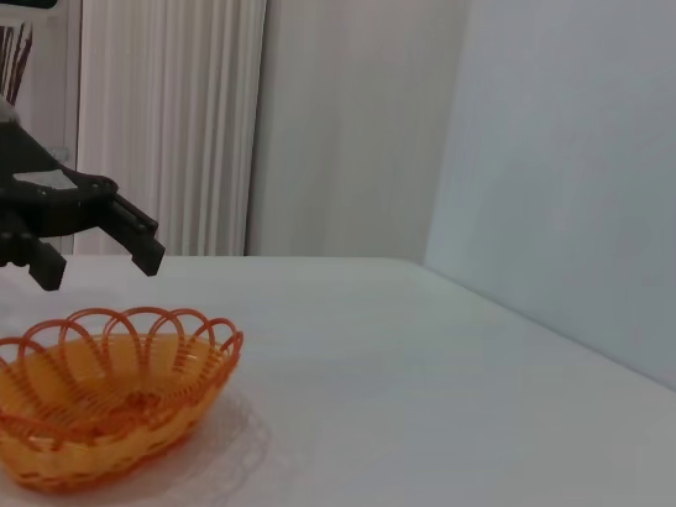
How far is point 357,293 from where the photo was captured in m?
0.753

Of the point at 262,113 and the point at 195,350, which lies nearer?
the point at 195,350

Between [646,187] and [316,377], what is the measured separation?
31.6 centimetres

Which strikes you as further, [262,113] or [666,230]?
[262,113]

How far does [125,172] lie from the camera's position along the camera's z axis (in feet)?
6.040

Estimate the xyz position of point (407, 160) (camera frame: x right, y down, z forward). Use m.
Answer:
(0.115, -0.155, 1.245)

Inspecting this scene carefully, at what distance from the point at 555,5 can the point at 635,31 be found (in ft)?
0.360

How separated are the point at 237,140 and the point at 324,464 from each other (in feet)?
5.249

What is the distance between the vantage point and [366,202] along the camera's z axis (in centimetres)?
137.9

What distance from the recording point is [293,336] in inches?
23.55

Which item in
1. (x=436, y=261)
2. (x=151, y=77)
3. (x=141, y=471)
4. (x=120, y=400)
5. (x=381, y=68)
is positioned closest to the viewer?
(x=141, y=471)

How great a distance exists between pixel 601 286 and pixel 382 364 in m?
0.227

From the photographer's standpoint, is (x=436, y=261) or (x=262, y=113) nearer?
(x=436, y=261)

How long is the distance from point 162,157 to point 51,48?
0.398 m

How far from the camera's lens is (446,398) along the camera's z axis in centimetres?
50.8

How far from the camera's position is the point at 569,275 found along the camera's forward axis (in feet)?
2.277

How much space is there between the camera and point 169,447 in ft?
1.297

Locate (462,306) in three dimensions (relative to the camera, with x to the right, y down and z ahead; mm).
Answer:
(126, 53, 753)

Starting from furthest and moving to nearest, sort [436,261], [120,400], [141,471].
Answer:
[436,261] > [120,400] > [141,471]

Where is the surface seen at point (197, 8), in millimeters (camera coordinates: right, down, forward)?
(-329, -573, 1771)

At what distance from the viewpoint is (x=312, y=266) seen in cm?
84.6

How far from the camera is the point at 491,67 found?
2.658 ft

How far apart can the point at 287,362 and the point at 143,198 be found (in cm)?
142.5
